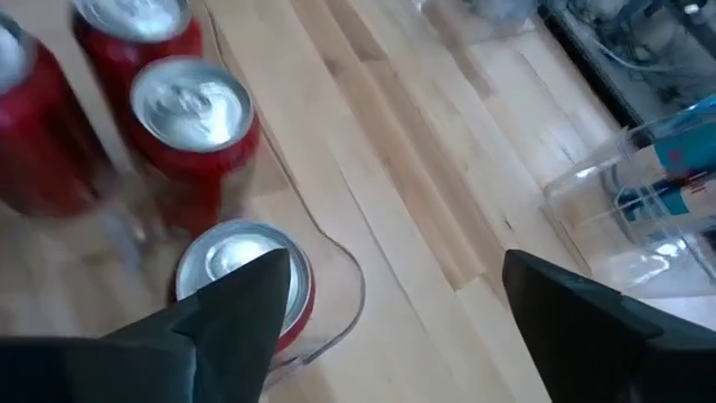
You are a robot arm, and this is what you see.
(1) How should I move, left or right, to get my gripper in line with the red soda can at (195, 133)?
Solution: left
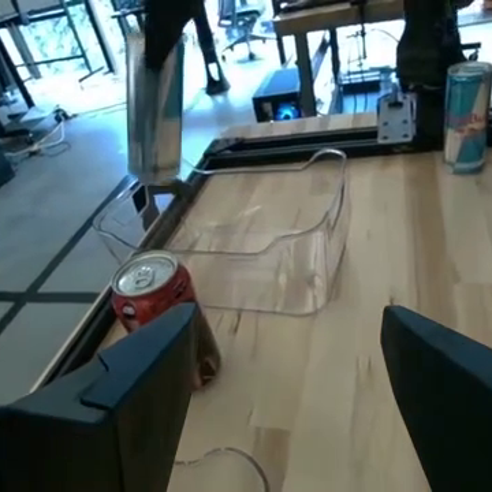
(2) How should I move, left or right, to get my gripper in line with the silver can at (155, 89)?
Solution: left
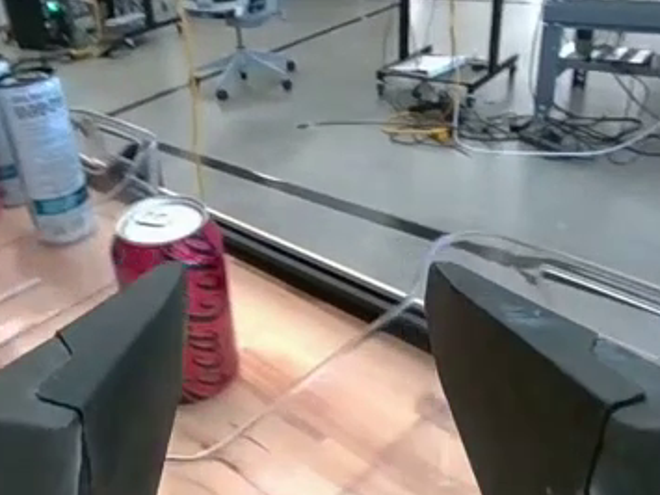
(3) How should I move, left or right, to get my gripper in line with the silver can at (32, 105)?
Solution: left
